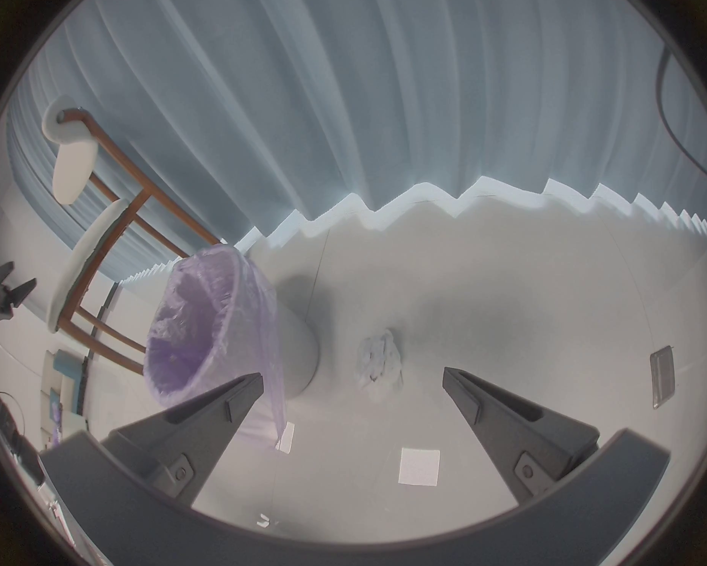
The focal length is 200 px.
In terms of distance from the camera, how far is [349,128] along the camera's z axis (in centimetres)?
31.1

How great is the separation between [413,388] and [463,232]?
0.357 m

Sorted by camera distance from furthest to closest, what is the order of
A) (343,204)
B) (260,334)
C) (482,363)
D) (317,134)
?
1. (343,204)
2. (317,134)
3. (482,363)
4. (260,334)

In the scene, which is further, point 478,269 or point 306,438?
point 478,269

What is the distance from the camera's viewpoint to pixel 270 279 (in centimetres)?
55.2

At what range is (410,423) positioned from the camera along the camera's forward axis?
0.262 meters

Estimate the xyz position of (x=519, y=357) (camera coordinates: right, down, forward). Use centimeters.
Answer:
(27.5, 12.4, 25.2)

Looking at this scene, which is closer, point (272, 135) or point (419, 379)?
point (419, 379)

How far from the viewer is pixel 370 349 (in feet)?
0.954

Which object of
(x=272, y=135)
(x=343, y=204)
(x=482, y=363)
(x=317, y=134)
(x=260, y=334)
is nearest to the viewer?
(x=260, y=334)

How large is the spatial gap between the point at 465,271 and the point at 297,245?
1.544 feet

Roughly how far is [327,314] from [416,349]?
19.9 cm

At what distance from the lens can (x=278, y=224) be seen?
63.3 centimetres

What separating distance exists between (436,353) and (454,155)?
0.409 m

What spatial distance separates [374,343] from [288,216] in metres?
0.554

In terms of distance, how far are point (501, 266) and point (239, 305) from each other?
1.490ft

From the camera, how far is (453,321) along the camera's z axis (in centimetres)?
32.7

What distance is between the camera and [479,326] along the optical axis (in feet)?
1.000

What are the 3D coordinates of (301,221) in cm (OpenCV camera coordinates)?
(-18.2, -21.7, 65.7)

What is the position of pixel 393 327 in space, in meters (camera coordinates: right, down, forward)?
(0.075, 0.083, 0.360)

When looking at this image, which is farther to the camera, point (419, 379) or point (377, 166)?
point (377, 166)

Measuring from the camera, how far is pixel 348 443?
10.69 inches

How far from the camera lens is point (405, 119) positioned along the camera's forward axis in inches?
13.99
